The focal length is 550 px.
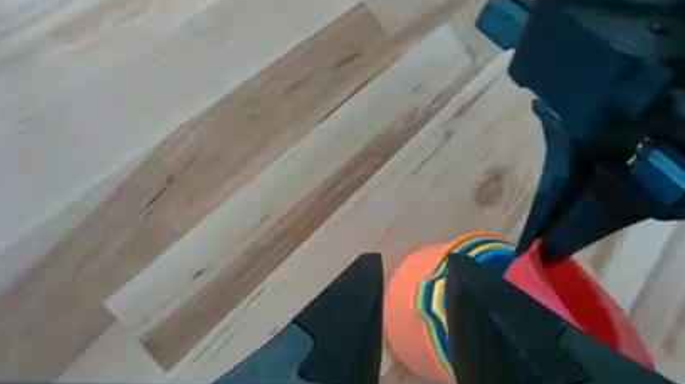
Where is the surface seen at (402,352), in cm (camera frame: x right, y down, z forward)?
(3.3, 8.8, 29.8)

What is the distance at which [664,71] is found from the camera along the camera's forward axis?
15.4 centimetres

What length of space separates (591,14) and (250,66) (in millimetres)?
189

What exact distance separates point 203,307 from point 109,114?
10.4cm

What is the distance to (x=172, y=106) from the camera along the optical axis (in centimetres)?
28.1

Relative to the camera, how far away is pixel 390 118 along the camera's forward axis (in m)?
0.342

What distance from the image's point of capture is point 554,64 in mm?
176

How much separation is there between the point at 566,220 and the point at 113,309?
209 millimetres

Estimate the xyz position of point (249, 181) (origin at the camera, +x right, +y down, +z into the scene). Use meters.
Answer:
(-0.049, -0.005, 0.293)

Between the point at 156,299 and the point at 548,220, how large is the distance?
0.186 metres

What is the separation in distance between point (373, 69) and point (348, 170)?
70 mm

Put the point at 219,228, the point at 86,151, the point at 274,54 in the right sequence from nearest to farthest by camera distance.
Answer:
1. the point at 86,151
2. the point at 219,228
3. the point at 274,54

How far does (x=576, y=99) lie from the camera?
6.79 inches

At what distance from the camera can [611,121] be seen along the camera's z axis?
6.65 inches

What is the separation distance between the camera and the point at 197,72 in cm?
29.0

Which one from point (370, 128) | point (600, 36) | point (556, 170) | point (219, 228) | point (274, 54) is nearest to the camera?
point (600, 36)

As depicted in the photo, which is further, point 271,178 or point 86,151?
point 271,178

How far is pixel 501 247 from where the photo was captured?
0.941 ft

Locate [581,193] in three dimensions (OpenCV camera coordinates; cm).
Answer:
(10.4, 0.1, 23.2)

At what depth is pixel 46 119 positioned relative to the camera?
0.254 m

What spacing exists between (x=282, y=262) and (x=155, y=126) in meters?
0.095

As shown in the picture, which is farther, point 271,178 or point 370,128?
point 370,128
